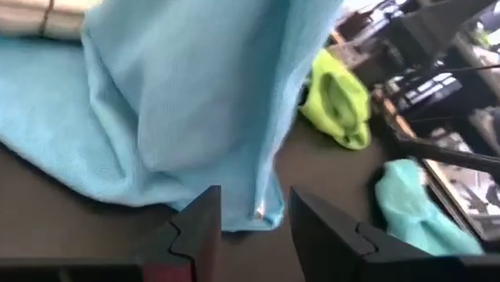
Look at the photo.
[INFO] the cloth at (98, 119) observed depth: 19 centimetres
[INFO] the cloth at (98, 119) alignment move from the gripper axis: 10 centimetres left, then 1 centimetre up
